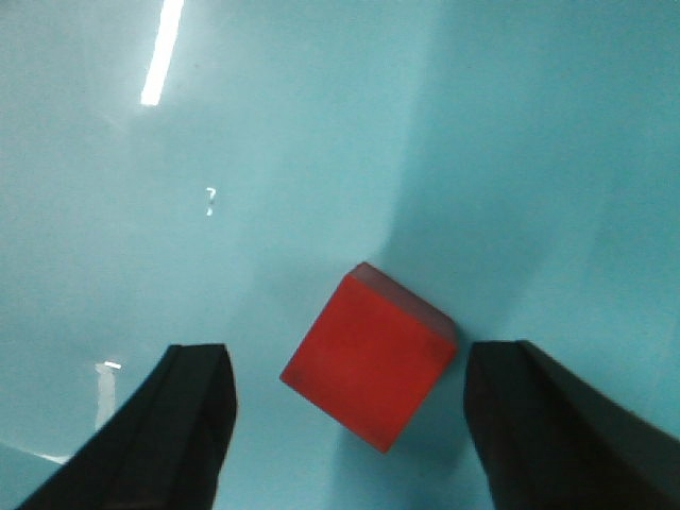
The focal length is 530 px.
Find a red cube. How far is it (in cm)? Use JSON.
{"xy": [369, 358], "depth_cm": 14.1}
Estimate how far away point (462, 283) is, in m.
0.17
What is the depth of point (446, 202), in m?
0.17
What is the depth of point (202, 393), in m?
0.09
